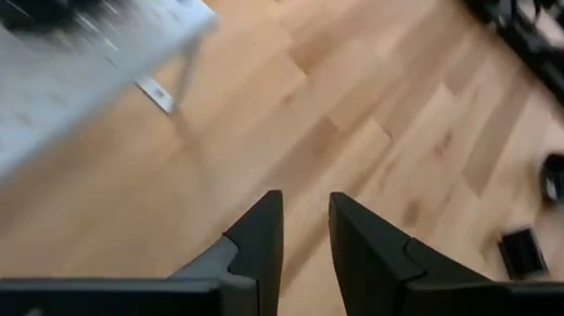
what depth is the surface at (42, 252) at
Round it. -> 0.26 metres
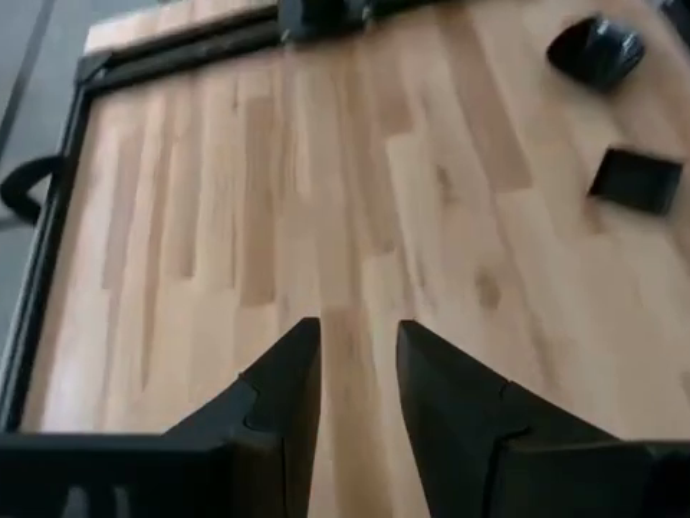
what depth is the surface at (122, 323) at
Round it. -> 0.48 metres
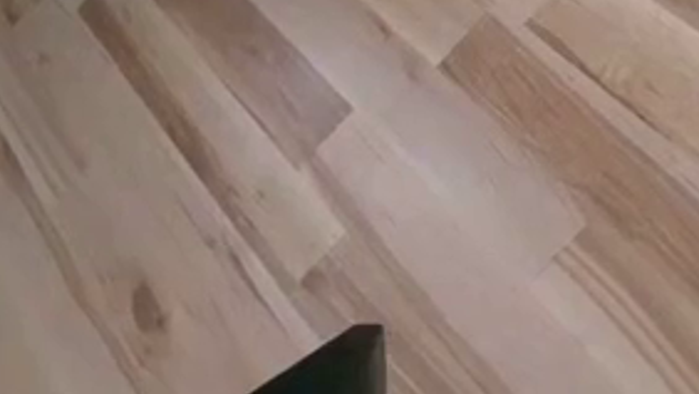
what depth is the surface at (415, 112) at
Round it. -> 0.40 metres
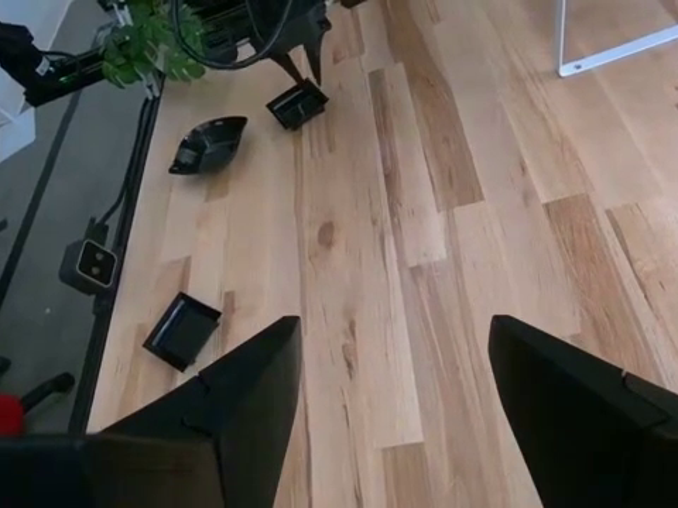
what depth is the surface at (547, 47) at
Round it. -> 0.47 metres
